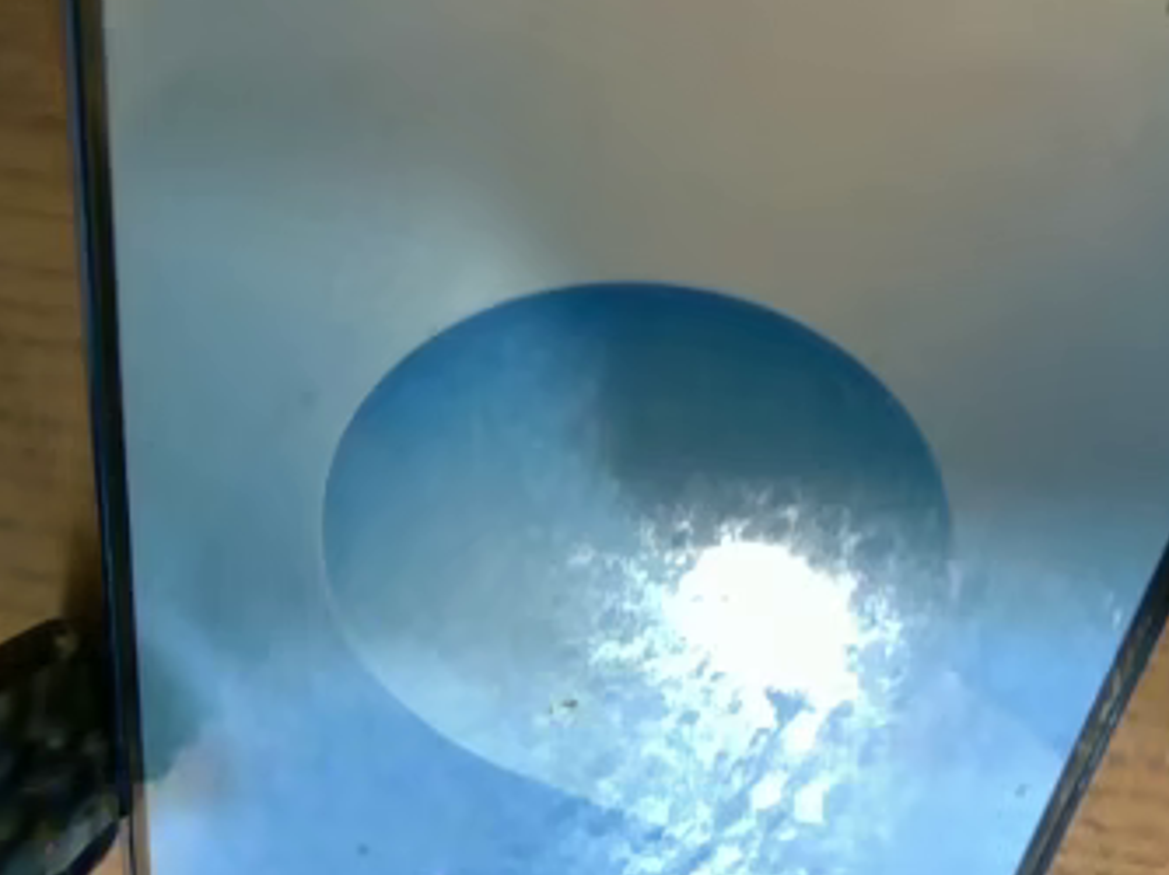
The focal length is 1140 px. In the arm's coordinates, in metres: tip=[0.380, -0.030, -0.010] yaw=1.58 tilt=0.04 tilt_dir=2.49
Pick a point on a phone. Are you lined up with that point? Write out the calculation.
Phone: pixel (726, 159)
Where the gripper would land: (659, 697)
Gap right in the image ≈ 0.003 m
Gap up in the image ≈ 0.050 m
Image right, in the arm's axes = (cos(yaw), sin(yaw)) = (cos(1.58), sin(1.58)) = (-0.009, 1.000)
Image up, in the arm's axes = (-sin(yaw), cos(yaw)) = (-1.000, -0.009)
Move = gap right × image right + gap up × image up = 0.003 × (-0.009, 1.000) + 0.050 × (-1.000, -0.009) = (-0.050, 0.003) m
Goal = tip + move = (0.380, -0.030) + (-0.050, 0.003) = (0.330, -0.027) m
Length of the move = √((-0.050)² + 0.003²) = 0.050 m
Lined up (within 0.02 m)? 0.050 ≥ 0.02, so no
